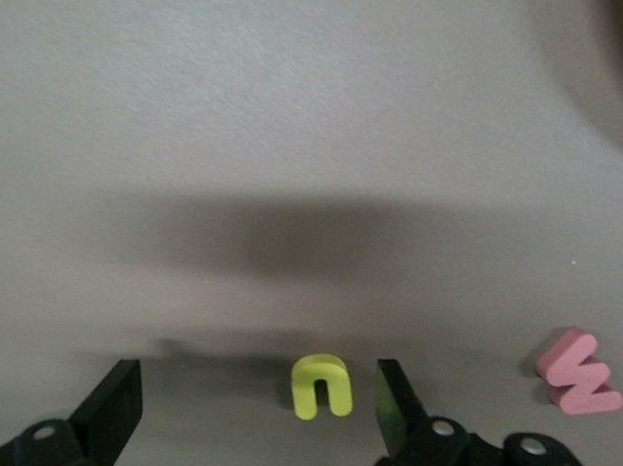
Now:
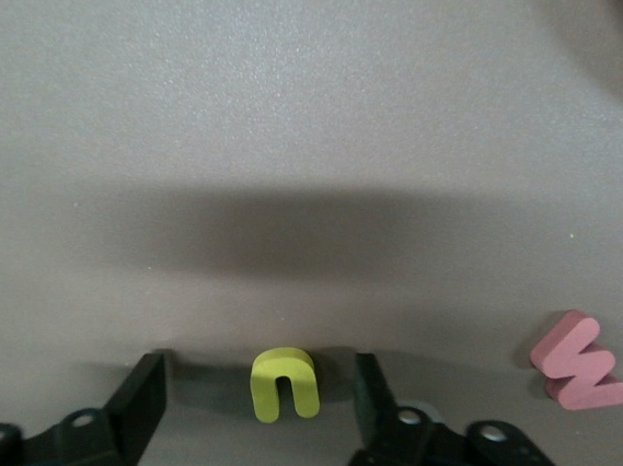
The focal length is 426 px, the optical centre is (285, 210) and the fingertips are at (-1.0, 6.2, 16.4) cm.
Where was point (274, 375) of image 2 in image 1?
[312, 378]
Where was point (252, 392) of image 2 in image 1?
[293, 392]
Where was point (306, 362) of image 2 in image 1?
[341, 368]
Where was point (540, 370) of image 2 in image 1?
[544, 379]
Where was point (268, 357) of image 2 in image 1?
[308, 362]
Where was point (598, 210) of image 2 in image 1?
[597, 241]
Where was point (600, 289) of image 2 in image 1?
[597, 309]
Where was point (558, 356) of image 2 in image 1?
[561, 367]
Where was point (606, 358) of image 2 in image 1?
[602, 369]
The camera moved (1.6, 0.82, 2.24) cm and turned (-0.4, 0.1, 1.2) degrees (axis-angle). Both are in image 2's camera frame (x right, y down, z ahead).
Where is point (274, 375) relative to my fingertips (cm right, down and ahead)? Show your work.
Same point in image 1: (312, 378)
Lens distortion: small
With the camera's turn undone = (312, 378) rotated by (0.4, -0.1, -1.2) degrees = (315, 374)
Parallax in x = 315 − 274 = 41 px
Pixels from centre = 315 − 285 = 30 px
Depth = (focal length × move right − pixels from centre × move ahead) ÷ parallax = (426 × 1.6 − 30 × 2.24) ÷ 41 = (681.6 − 67.2) ÷ 41 = 614.4 ÷ 41 = 15.0 cm
Right of the camera = (x − centre x) × depth ÷ focal length = (274 − 285) × 15.0 ÷ 426 = -0.4 cm
Down from the camera = (y − centre y) × depth ÷ focal length = (375 − 210) × 15.0 ÷ 426 = 5.8 cm
From the fingertips = (right, down, depth) − fingertips = (-0.4, 5.8, 15.0) − (-1.0, 6.2, 16.4) = (0.6, -0.4, -1.4) cm
Between the fingers? yes
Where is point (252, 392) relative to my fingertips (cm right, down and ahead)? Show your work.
Same point in image 1: (293, 392)
Lens distortion: small
With the camera's turn undone = (293, 392) rotated by (0.4, -0.1, -1.2) degrees = (296, 388)
Parallax in x = 296 − 252 = 44 px
Pixels from centre = 296 − 285 = 11 px
Depth = (focal length × move right − pixels from centre × move ahead) ÷ parallax = (426 × 1.6 − 11 × 2.24) ÷ 44 = (681.6 − 24.64) ÷ 44 = 656.96 ÷ 44 = 14.9 cm
Right of the camera = (x − centre x) × depth ÷ focal length = (252 − 285) × 14.9 ÷ 426 = -1.2 cm
Down from the camera = (y − centre y) × depth ÷ focal length = (392 − 210) × 14.9 ÷ 426 = 6.4 cm
From the fingertips = (right, down, depth) − fingertips = (-1.2, 6.4, 14.9) − (-1.0, 6.2, 16.4) = (-0.2, 0.2, -1.5) cm
Between the fingers? yes
